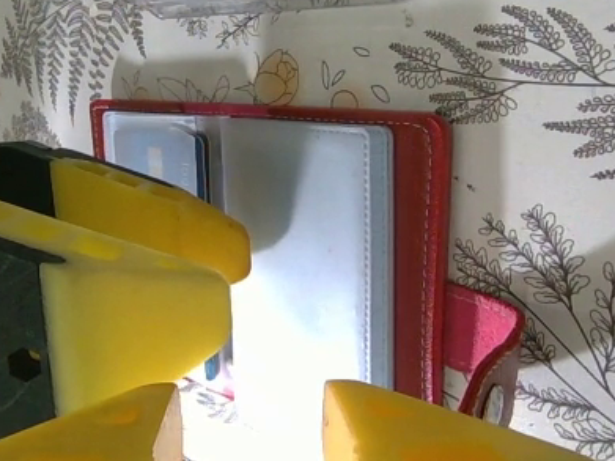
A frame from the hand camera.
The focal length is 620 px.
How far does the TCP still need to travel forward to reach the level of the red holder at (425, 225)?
Approximately 5.7 cm
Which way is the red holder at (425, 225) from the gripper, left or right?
Right
